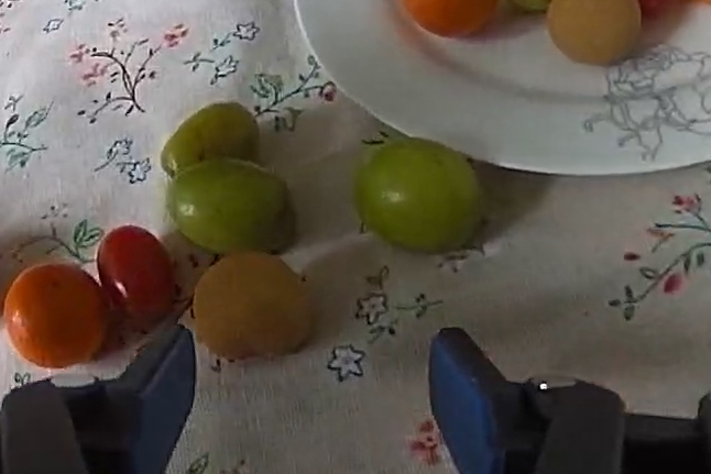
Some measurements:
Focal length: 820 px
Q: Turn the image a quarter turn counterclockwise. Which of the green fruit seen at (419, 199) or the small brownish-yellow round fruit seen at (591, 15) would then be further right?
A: the green fruit
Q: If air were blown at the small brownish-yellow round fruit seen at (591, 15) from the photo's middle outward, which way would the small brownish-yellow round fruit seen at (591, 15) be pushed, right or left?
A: right
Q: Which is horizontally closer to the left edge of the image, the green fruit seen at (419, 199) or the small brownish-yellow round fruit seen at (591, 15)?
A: the green fruit
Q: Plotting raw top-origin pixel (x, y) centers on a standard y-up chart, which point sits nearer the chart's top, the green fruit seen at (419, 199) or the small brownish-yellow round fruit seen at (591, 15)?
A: the green fruit
